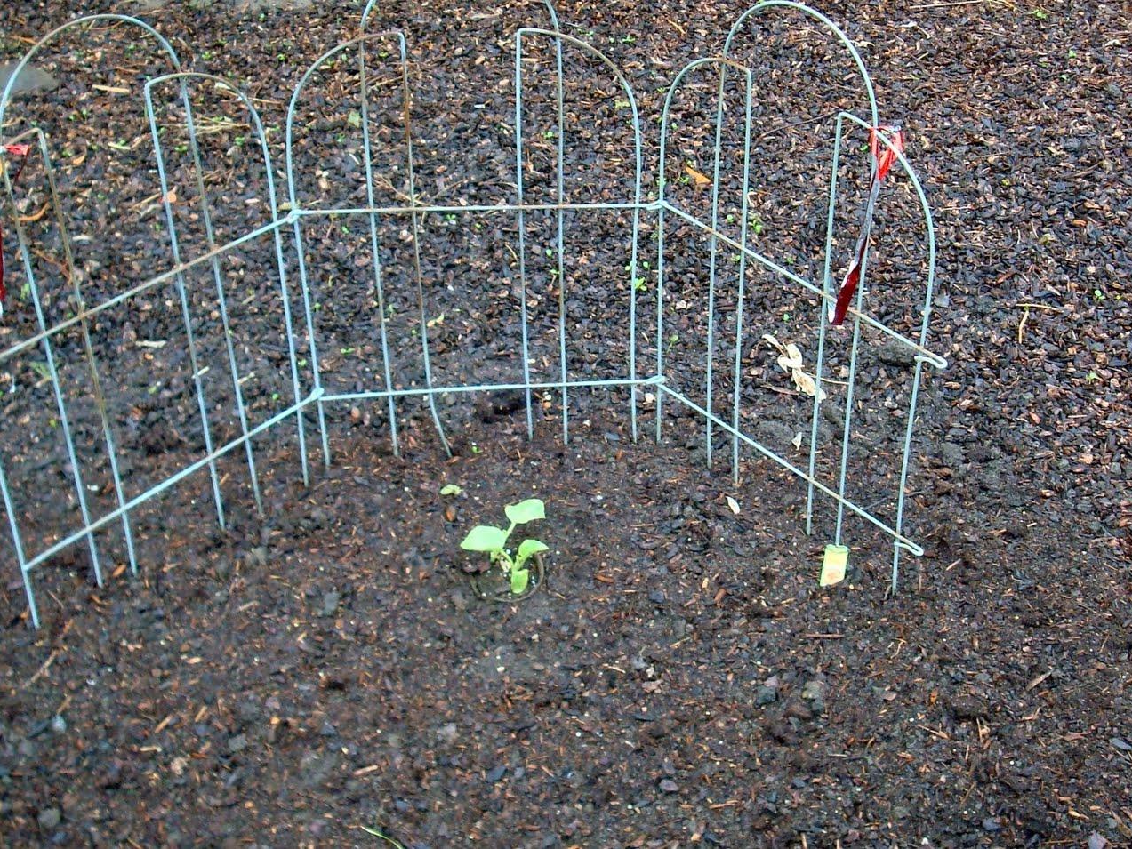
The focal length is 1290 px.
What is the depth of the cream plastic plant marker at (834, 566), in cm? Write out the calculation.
Edge pixels: (838, 544), (831, 586)
True span across the line of sight ≈ 10.9 cm
Span in pixels = √((838 − 831)² + (586 − 544)²) = 43 px
Distance = focal length × true span / span in pixels = 1290 × 10.9 / 43 = 327.0 cm
